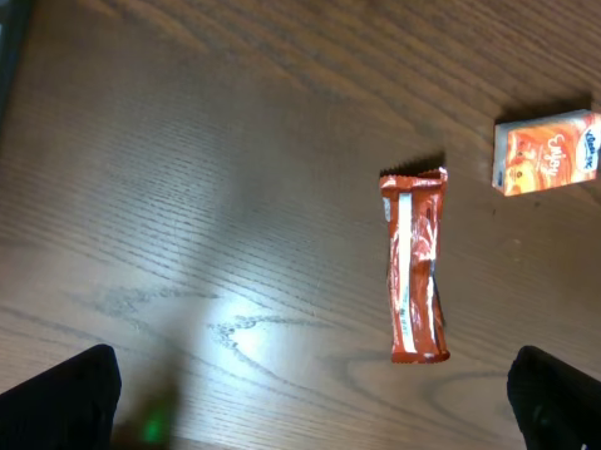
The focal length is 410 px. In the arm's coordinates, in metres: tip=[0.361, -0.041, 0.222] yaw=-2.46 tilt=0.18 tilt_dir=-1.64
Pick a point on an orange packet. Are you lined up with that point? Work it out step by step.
Orange packet: at (548, 147)
Going straight down, the gripper lands at: (274, 173)
Gap right in the image ≈ 0.199 m
Gap up in the image ≈ 0.024 m
Image right, in the arm's axes = (cos(yaw), sin(yaw)) = (cos(-2.46), sin(-2.46)) = (-0.777, -0.630)
Image up, in the arm's axes = (-sin(yaw), cos(yaw)) = (0.630, -0.777)
Move = gap right * image right + gap up * image up = 0.199 * (-0.777, -0.630) + 0.024 * (0.630, -0.777) = (-0.140, -0.144) m
Target = tip + move = (0.361, -0.041) + (-0.140, -0.144) = (0.221, -0.185) m
Length of the move = sqrt((-0.140)^2 + (-0.144)^2) = 0.201 m
Lined up (within 0.02 m)? 0.201 >= 0.02, so no
